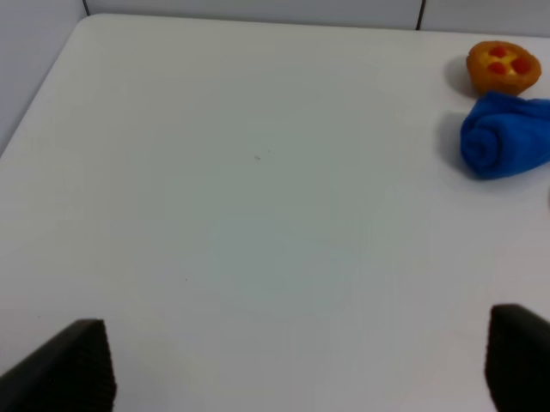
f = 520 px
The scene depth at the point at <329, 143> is 50 cm.
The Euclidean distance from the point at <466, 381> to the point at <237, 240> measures 19 cm.
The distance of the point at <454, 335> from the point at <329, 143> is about 21 cm.
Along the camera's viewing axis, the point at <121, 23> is 62 cm out.
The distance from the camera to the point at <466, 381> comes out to 35 cm.
